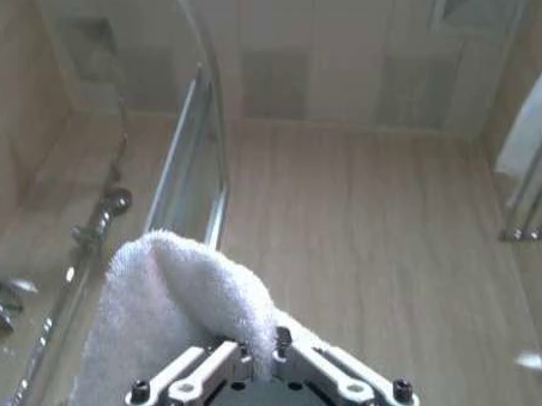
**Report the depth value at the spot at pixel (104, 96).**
5.9 feet.

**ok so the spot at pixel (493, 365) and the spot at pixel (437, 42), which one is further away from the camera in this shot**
The spot at pixel (437, 42).

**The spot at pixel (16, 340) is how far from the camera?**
4.0 feet.

